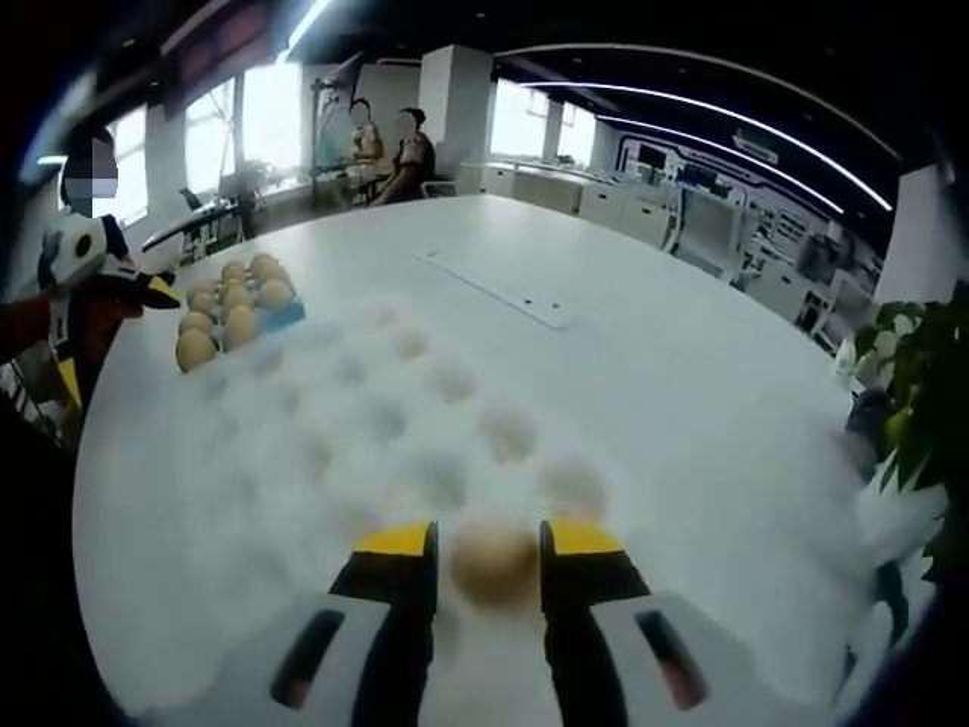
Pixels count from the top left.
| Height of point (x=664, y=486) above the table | 0 millimeters. |
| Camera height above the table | 171 millimeters. |
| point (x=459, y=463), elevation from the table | 28 millimeters. |
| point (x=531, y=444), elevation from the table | 28 millimeters. |
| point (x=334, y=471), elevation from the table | 28 millimeters. |
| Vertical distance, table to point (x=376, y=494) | 28 millimeters. |
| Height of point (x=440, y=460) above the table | 28 millimeters. |
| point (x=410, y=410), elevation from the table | 28 millimeters. |
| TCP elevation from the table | 47 millimeters. |
